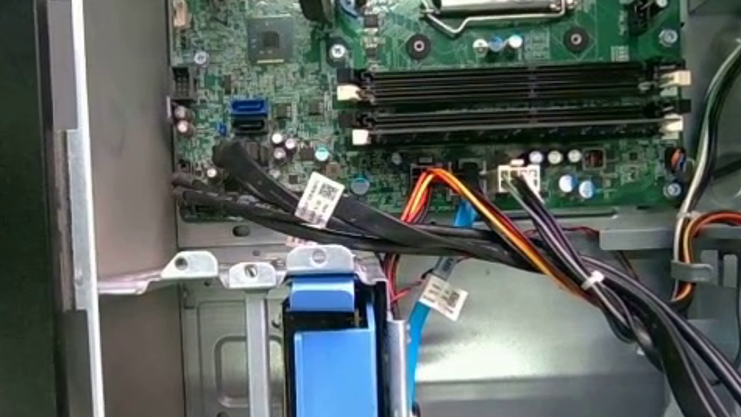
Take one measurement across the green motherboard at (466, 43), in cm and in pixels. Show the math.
Physical span ~ 24.4 cm
Endpoints: (170, 43), (679, 43)
Span in pixels = 679 - 170 = 509 px
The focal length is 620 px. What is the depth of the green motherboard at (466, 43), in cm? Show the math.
Depth = focal length * physical span / span in pixels = 620 * 24.4 / 509 = 29.7 cm
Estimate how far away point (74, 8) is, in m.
0.150
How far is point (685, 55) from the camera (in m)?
0.302
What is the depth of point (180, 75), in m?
0.298
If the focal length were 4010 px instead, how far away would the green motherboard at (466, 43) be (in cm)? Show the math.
Depth = focal length * physical span / span in pixels = 4010 * 24.4 / 509 = 192.2 cm
